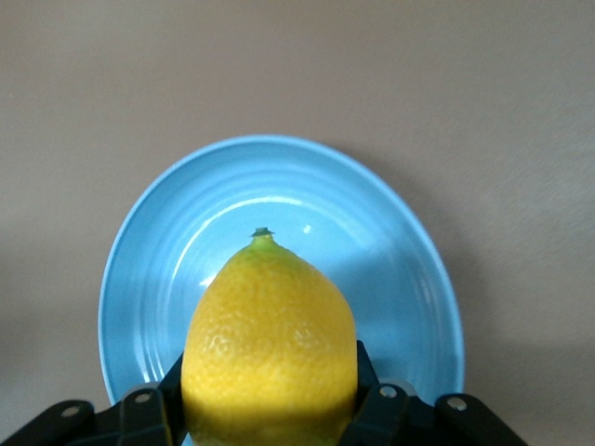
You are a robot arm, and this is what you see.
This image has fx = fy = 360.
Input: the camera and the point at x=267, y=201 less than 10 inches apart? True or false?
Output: true
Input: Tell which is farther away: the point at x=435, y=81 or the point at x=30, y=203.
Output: the point at x=30, y=203
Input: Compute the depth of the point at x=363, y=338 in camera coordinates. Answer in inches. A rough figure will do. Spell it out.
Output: seven inches
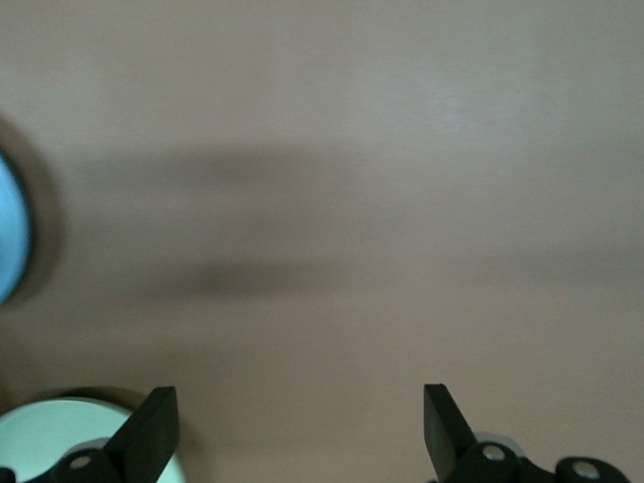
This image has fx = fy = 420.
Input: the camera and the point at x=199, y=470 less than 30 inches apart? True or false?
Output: true
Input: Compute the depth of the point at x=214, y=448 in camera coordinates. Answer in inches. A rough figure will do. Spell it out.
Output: seventeen inches
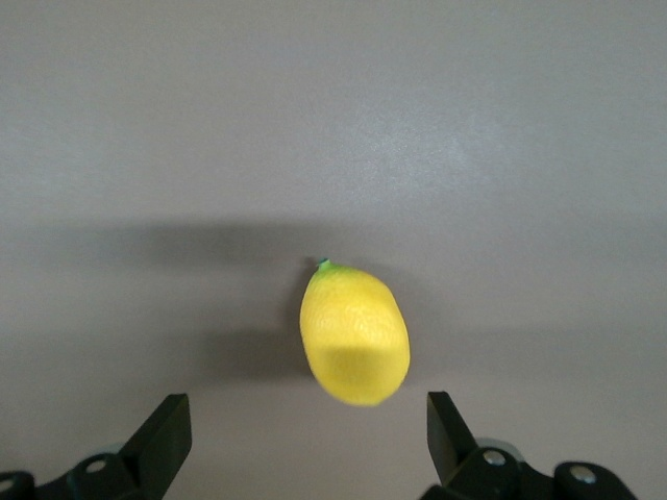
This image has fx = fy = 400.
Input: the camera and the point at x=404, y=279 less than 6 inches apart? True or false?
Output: false
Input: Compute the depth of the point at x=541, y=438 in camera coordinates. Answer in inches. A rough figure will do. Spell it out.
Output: eleven inches
